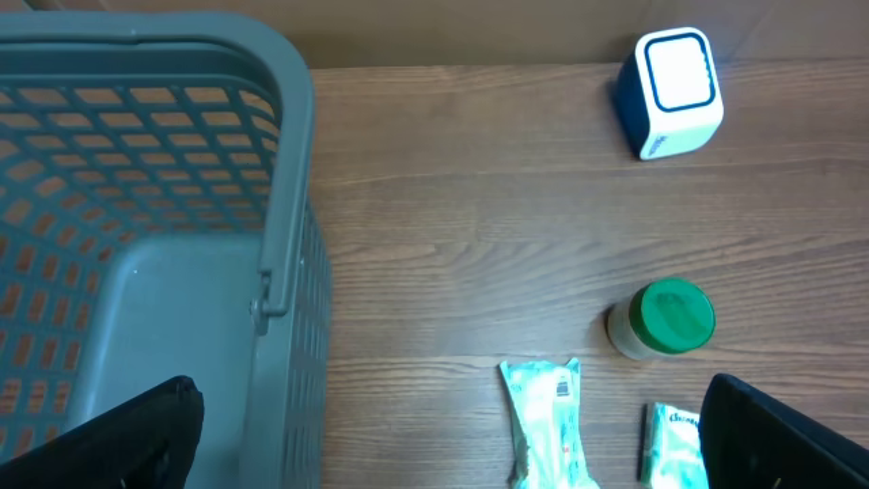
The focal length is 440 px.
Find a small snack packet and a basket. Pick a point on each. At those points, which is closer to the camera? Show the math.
Small snack packet: at (541, 381), depth ≈ 42.6 cm
Basket: at (167, 272), depth ≈ 47.8 cm
Depths: 42.6 < 47.8
Closer to the camera: small snack packet
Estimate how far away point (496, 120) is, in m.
0.56
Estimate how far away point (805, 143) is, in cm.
54.5
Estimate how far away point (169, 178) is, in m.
0.42
